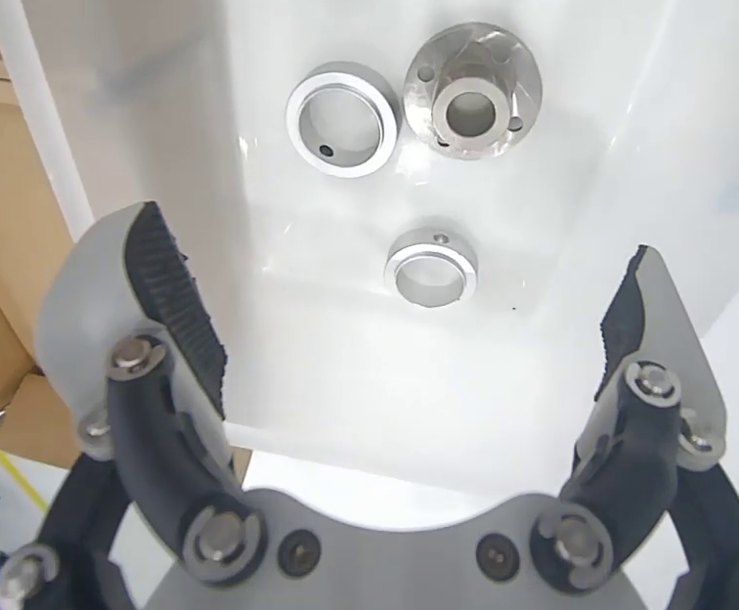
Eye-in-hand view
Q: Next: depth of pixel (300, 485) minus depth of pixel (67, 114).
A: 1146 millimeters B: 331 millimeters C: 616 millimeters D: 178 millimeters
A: B
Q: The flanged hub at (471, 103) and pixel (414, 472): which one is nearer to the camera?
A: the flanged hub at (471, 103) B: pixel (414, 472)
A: A
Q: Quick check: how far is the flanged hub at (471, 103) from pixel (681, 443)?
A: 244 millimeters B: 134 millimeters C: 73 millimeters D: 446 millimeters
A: B
